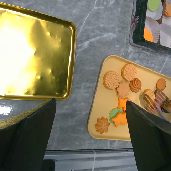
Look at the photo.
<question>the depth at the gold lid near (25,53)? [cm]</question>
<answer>29.4 cm</answer>
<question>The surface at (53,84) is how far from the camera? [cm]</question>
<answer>31.7 cm</answer>
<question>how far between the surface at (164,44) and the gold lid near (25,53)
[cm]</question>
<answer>40.9 cm</answer>
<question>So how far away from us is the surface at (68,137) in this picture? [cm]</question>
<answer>33.9 cm</answer>
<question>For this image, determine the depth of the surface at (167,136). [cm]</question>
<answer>6.1 cm</answer>
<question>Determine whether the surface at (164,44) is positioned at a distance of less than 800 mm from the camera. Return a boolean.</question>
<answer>True</answer>
